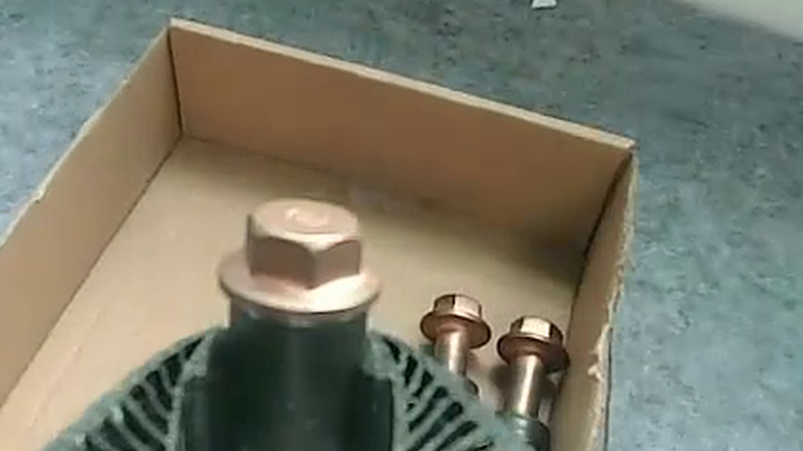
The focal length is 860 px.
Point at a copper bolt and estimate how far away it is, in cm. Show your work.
Pixel: (455, 326)
Endpoints: (428, 312), (480, 347)
Size in pixels = sqrt((480 - 428)**2 + (347 - 312)**2) = 63 px
True size ~ 1.9 cm
Distance = focal length * true size / size in pixels = 860 * 1.9 / 63 = 25.9 cm
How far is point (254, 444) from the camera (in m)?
0.12
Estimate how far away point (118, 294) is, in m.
0.27
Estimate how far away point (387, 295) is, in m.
0.27
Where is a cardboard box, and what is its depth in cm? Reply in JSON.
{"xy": [499, 202], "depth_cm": 27.9}
